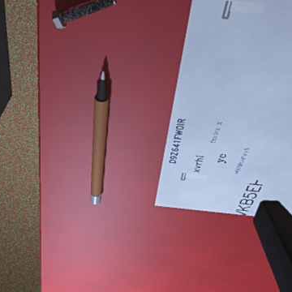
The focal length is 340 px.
camera-to-bolt at (79, 11) distance: 18 centimeters
true distance the pen at (99, 140) to point (191, 160): 7 centimeters
sensor-to-pen at (99, 140) distance: 24 centimeters
point (8, 255) distance to camera: 189 centimeters
